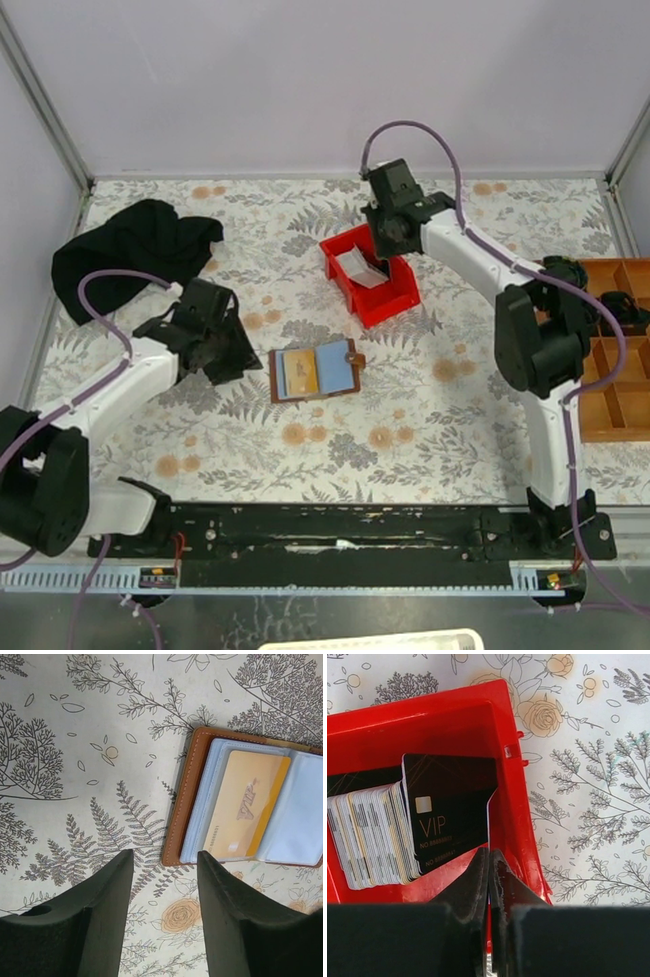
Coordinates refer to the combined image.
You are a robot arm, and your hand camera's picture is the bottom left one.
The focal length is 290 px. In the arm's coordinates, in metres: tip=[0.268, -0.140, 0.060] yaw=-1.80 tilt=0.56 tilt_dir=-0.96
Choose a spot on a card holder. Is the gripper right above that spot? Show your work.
Card holder: pixel (266, 805)
Where the gripper would land: (135, 812)
Offset right in the picture ≈ 0.099 m
Offset up in the picture ≈ -0.007 m (measured parallel to the ground, though from here the point appears above the landing spot)
Picture right, in the arm's axes = (cos(yaw), sin(yaw)) = (cos(-1.80), sin(-1.80)) = (-0.227, -0.974)
Picture up, in the arm's axes = (-sin(yaw), cos(yaw)) = (0.974, -0.227)
Move = offset right × picture right + offset up × picture up = 0.099 × (-0.227, -0.974) + (-0.007) × (0.974, -0.227) = (-0.029, -0.095) m
New position = tip + move = (0.268, -0.140) + (-0.029, -0.095) = (0.239, -0.235) m
Distance to move = √((-0.029)² + (-0.095)²) = 0.099 m
Lined up (within 0.02 m)? 0.099 ≥ 0.02, so no
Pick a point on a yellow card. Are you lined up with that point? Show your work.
Yellow card: pixel (246, 805)
Where the gripper would land: (135, 812)
Offset right in the picture ≈ 0.081 m
Offset up in the picture ≈ -0.003 m
Picture right, in the arm's axes = (cos(yaw), sin(yaw)) = (cos(-1.80), sin(-1.80)) = (-0.227, -0.974)
Picture up, in the arm's axes = (-sin(yaw), cos(yaw)) = (0.974, -0.227)
Move = offset right × picture right + offset up × picture up = 0.081 × (-0.227, -0.974) + (-0.003) × (0.974, -0.227) = (-0.021, -0.078) m
New position = tip + move = (0.268, -0.140) + (-0.021, -0.078) = (0.247, -0.218) m
Distance to move = √((-0.021)² + (-0.078)²) = 0.081 m
Lined up (within 0.02 m)? 0.081 ≥ 0.02, so no
